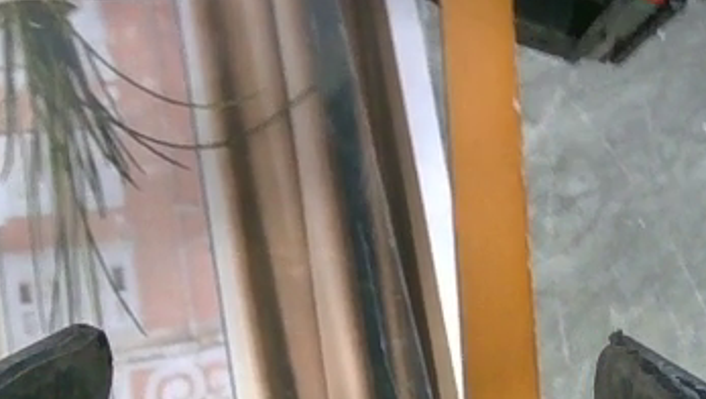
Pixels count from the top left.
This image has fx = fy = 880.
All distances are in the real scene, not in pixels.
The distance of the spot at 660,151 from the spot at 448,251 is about 15.5 cm.
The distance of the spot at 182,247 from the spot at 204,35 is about 11.2 cm.
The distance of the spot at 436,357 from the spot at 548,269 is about 8.5 cm.
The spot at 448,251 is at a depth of 47.1 cm.
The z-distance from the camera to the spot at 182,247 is 43.7 cm.
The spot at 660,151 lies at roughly 52.4 cm from the camera.
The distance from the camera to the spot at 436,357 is 45.6 cm.
